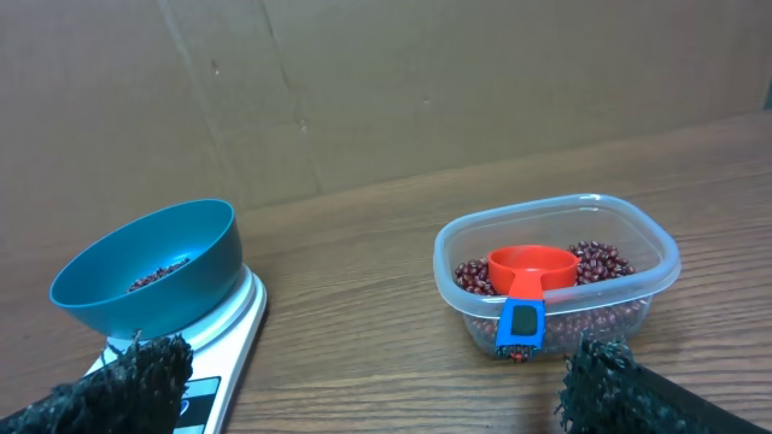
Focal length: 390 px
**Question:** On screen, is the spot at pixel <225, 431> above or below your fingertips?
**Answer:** below

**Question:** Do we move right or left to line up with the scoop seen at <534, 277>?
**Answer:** right

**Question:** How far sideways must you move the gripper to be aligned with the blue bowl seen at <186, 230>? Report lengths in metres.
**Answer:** 0.227 m left

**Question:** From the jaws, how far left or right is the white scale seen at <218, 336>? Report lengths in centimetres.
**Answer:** 14.8 cm left

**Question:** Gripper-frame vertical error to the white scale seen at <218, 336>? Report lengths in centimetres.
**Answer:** 17.3 cm down

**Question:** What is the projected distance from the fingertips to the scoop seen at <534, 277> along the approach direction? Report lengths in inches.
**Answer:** 5.8 in

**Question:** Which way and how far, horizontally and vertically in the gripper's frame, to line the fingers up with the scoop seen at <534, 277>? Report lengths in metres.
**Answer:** 0.100 m right, then 0.075 m down

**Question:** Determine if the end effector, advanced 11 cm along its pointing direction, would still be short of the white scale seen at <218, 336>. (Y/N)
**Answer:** Y

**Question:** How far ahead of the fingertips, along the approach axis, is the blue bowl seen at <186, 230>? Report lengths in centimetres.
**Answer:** 32.5 cm

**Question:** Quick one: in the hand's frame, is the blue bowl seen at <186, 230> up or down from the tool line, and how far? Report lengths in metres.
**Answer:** 0.130 m down

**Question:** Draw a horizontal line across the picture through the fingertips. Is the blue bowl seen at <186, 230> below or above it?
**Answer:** above

